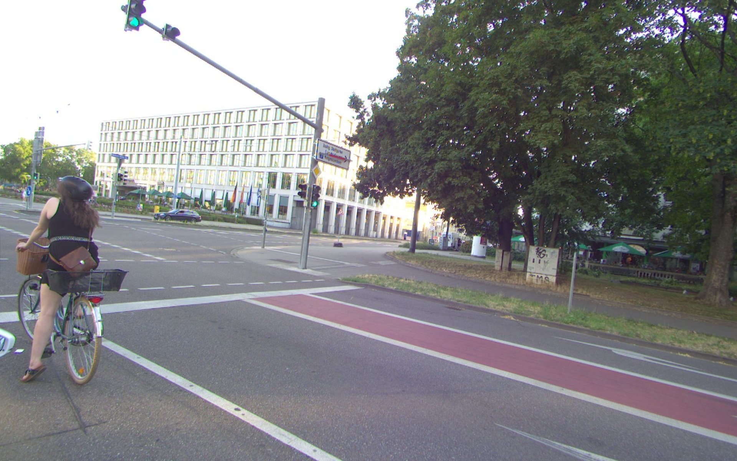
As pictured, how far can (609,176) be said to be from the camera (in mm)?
15519

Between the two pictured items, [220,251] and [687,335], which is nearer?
[687,335]

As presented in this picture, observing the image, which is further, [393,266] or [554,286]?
[393,266]

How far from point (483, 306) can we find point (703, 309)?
29.5ft

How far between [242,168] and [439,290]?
73.4 meters

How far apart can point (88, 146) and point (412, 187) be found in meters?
28.8

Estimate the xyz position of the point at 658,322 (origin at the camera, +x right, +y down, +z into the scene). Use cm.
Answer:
(846, 231, 1113)

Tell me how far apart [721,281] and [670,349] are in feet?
30.0

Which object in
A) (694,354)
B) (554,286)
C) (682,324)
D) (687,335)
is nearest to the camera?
(694,354)

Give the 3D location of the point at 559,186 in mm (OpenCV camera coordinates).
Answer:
(6082, -1689, 12186)

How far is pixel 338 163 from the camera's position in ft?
49.6

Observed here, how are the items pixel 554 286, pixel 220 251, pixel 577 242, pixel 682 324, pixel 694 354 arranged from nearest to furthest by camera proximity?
pixel 694 354, pixel 682 324, pixel 554 286, pixel 220 251, pixel 577 242

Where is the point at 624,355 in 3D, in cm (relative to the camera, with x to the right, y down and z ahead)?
(482, 208, 718)

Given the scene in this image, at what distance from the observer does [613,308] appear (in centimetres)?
1287

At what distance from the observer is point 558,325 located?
9.17m

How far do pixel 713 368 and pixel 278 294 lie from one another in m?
8.75

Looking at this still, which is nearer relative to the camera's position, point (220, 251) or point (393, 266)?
point (220, 251)

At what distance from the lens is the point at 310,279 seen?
12523 millimetres

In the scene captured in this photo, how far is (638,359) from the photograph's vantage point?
6.86m

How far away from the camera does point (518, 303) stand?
11704mm

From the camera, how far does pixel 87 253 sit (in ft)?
10.6

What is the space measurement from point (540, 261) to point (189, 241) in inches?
665

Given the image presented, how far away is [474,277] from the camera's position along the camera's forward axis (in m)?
16.6
